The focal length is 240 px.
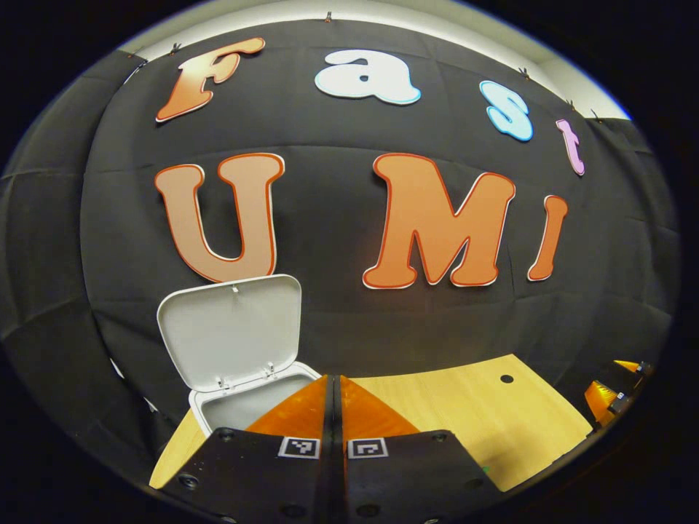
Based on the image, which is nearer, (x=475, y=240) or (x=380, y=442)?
(x=380, y=442)

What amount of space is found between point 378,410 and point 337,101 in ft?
1.734

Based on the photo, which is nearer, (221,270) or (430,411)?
(221,270)

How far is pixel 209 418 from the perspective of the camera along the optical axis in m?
0.227

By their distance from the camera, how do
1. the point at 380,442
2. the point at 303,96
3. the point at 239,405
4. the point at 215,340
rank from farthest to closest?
the point at 303,96 → the point at 239,405 → the point at 215,340 → the point at 380,442

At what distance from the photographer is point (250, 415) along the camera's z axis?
33.2 cm

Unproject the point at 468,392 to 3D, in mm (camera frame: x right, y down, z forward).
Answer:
(398, 471, 573)

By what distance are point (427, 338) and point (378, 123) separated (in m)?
0.616

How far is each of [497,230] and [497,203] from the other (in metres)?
0.073

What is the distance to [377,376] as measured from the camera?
2.195 feet

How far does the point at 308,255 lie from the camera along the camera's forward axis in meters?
0.460

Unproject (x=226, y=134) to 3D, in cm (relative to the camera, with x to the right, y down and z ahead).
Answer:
(-24.7, -30.5, 36.6)

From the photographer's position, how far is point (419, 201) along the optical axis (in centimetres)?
43.2

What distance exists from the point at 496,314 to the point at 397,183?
540 millimetres

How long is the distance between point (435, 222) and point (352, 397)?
420 mm

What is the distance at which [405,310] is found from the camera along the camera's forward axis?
54.5 cm

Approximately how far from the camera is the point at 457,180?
1.415 feet

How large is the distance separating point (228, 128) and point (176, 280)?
412mm

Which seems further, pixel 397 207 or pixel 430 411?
pixel 430 411

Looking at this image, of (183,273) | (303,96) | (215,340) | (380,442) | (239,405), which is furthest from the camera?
(183,273)

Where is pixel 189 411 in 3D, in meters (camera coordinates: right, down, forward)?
(-0.439, 0.478, 0.406)

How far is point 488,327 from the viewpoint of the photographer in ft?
2.049

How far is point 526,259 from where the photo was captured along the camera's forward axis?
20.91 inches
